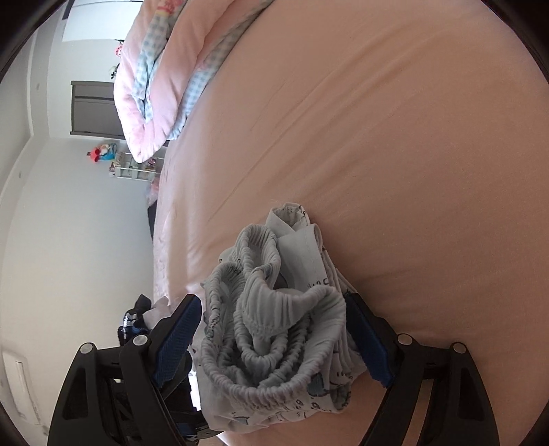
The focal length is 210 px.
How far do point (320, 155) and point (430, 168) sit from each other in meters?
0.074

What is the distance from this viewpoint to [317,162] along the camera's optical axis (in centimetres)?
13.2

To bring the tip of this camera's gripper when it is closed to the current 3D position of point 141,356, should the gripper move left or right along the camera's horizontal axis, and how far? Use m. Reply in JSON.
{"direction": "left", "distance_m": 0.051}

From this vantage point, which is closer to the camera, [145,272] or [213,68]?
[213,68]

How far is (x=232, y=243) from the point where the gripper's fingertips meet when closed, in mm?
110

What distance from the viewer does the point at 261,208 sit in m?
0.182

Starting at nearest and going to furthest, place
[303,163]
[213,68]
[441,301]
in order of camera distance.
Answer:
[441,301]
[303,163]
[213,68]

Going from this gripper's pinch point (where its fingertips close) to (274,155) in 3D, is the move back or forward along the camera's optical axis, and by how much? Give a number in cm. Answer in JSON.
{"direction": "forward", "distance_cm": 4.5}

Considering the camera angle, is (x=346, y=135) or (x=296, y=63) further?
(x=296, y=63)

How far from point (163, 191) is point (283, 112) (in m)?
0.965

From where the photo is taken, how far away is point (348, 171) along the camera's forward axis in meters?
0.111

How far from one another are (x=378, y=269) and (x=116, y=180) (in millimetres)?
2896

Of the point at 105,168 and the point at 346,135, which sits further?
the point at 105,168

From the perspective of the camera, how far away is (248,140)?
0.221 metres

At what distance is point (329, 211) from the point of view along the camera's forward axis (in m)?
0.120

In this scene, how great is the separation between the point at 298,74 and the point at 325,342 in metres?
0.213

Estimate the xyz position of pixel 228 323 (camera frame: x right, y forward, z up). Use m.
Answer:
(-0.024, 0.100, -0.043)

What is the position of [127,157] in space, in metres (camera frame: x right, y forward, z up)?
(-1.882, 2.090, 1.040)

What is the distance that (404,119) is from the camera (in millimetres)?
80

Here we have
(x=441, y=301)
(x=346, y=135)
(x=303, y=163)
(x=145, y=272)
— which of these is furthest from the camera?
(x=145, y=272)

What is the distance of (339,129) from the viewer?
4.58 inches

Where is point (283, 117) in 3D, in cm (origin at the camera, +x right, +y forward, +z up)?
(0.8, 17.0, 10.9)

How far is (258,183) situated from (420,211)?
0.477ft

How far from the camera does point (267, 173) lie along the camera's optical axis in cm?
18.0

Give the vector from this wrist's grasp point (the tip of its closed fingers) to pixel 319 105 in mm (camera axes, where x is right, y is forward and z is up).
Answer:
(32, 3, 135)

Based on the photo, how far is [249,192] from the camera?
8.03 inches

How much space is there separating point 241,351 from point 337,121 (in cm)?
14.2
